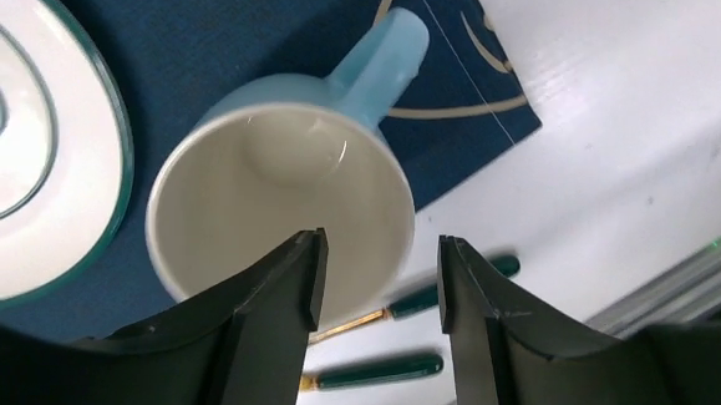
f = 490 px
**Question:** How much lateral travel brings the tool tip in line with the mug? No need to be exact. Use a full sentence.
**Answer:** The lateral offset of the mug from the gripper fingertips is 46 mm left.

**Question:** Which way is the dark green handle at (419,365) from the fingertips, left or right, and how far? No need to be exact. Use a full sentence.
**Answer:** Taken left-right from the claw, the dark green handle at (419,365) is located 19 mm right.

**Question:** left or right of the jaws: the plate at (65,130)
Use a full sentence.
**Answer:** To grasp the plate, the jaws have to slide left.

**Question:** What's the approach distance from the fingertips to the plate? No need to be exact. Use a full sentence.
**Answer:** Along the gripper's pointing direction, the plate lies ahead of the fingertips by 77 mm.

**Question:** Along the approach axis, how far is the mug ahead of the jaws? No need to be exact. Use a full sentence.
**Answer:** The approach-axis offset between the TCP and the mug is 76 mm.

